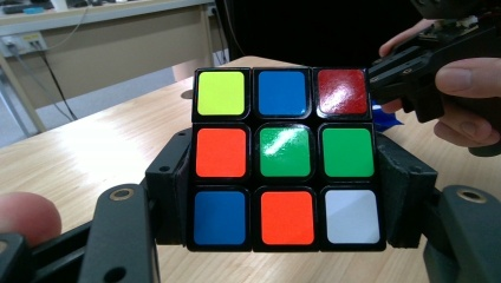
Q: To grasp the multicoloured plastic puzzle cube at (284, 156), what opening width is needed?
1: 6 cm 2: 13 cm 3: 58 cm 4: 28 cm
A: 1
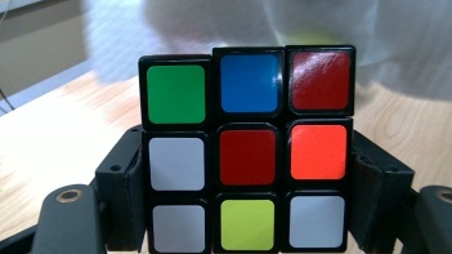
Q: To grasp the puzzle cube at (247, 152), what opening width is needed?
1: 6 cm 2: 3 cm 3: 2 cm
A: 1
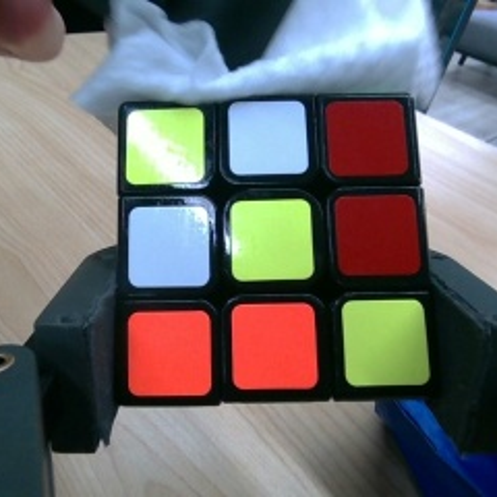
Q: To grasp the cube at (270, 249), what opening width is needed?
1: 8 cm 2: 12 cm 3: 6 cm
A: 3
